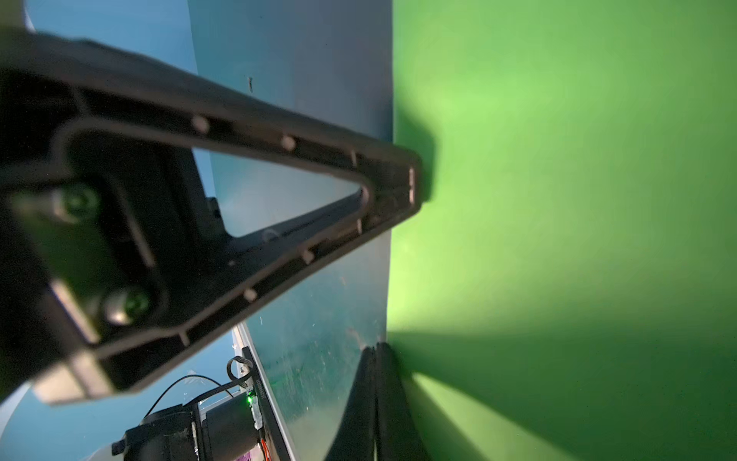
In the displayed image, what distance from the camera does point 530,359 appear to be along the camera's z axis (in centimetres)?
5.8

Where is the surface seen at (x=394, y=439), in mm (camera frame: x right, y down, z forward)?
(5, 48, 58)

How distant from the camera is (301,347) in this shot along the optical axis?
0.599 ft

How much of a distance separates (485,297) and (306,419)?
0.202 meters

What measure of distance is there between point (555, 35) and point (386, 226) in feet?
0.158

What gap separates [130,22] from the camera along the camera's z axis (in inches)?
15.68

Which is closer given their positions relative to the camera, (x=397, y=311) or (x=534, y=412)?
(x=534, y=412)

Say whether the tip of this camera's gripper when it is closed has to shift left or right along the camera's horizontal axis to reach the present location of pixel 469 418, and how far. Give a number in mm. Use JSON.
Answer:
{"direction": "right", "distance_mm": 29}

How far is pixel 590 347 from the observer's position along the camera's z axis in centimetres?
4.9

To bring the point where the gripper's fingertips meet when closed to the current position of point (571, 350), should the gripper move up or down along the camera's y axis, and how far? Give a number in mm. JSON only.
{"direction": "up", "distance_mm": 25}

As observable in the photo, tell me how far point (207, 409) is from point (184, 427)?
0.029 m

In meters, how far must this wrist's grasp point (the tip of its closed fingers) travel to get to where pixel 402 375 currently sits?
0.013

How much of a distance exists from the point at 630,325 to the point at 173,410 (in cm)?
43.9

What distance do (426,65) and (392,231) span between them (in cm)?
4.5

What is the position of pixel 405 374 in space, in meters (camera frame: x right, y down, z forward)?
(0.012, 0.053, 0.090)

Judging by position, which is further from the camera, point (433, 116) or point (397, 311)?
point (397, 311)

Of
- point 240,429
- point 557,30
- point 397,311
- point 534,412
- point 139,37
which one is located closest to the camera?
point 557,30

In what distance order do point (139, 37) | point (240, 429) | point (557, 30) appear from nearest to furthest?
point (557, 30), point (240, 429), point (139, 37)

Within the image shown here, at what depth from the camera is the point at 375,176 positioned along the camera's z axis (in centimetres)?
6.4

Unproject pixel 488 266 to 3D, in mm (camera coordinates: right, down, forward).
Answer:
(28, 11, 61)

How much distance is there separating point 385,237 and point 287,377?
0.209 meters

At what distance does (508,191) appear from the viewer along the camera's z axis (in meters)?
0.051

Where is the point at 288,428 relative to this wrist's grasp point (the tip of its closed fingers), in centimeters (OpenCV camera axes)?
(-8.3, 15.3, 16.7)

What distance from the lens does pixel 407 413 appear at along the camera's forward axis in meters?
0.065

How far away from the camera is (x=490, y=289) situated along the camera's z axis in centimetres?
6.2

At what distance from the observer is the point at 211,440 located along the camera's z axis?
0.298 m
